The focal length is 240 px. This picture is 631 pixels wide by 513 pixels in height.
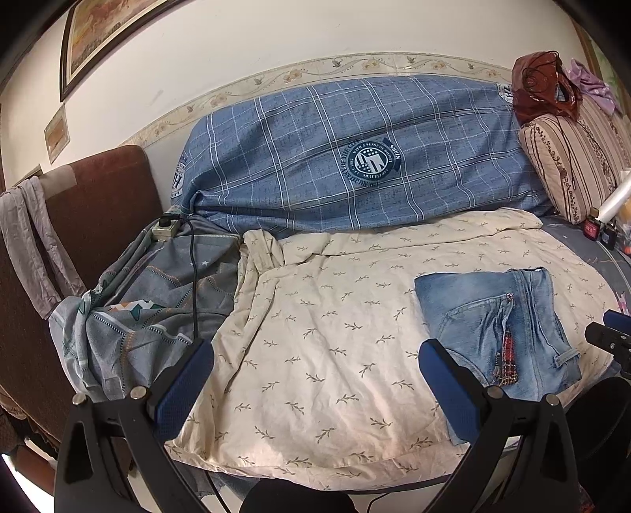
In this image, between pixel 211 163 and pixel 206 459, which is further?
pixel 211 163

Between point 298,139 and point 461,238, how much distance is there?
18.63 inches

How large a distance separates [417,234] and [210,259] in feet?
1.533

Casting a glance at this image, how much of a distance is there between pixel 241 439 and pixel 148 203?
100.1 centimetres

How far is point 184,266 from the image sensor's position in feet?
1.488

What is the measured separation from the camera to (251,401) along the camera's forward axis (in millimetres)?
277

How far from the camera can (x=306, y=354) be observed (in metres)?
0.325

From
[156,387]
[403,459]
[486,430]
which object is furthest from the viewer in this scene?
[403,459]

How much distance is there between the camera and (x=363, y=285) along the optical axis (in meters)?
0.427

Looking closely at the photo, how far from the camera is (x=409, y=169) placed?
557mm

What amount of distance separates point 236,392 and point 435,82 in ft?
2.972

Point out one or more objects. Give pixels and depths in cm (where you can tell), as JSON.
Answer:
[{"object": "bare cream sheet", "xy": [316, 336], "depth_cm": 34.6}, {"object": "grey patterned sheet", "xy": [158, 296], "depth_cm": 36.2}, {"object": "power strip", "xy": [166, 229], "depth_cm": 54.7}, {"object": "blue plaid duvet", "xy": [355, 158], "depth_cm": 56.9}, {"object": "brown headboard", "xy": [99, 205]}]

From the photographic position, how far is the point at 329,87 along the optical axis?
1.778ft

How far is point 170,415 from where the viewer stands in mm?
60

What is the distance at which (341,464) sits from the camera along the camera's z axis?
0.203 meters

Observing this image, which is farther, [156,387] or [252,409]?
[252,409]

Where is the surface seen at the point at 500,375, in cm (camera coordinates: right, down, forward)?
(19.4, 10.9, 17.9)

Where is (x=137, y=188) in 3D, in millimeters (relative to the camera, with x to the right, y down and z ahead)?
(-729, -341, 754)
